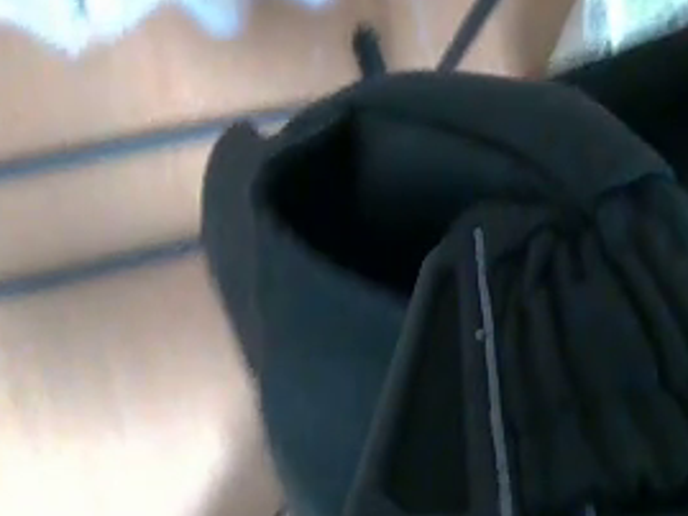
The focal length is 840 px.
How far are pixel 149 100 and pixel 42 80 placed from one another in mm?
149

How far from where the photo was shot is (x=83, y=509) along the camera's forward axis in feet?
3.760

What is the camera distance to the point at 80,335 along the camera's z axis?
1196 mm

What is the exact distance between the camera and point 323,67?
4.384 feet

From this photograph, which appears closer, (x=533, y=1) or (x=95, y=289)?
(x=95, y=289)

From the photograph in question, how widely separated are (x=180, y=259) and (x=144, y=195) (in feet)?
0.352

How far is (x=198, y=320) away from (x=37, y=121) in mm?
365

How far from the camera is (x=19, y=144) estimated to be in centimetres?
124.7

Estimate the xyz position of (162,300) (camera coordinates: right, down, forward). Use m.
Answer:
(-0.250, 0.060, 1.222)

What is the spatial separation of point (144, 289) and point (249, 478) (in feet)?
0.997

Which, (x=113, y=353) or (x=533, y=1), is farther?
(x=533, y=1)

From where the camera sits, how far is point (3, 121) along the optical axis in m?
1.253

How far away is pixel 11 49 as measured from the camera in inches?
50.42

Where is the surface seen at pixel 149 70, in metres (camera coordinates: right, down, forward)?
(-0.281, -0.279, 1.300)

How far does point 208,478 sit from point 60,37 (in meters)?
0.670

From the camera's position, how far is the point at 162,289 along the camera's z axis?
1.225m

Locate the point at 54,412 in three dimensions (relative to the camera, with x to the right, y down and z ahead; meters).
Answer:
(-0.382, 0.208, 1.169)

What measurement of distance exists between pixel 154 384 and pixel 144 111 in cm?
40.2

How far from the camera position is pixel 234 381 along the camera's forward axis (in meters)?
1.207

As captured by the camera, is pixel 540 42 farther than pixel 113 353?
Yes

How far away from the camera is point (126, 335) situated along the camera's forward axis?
120.4 cm
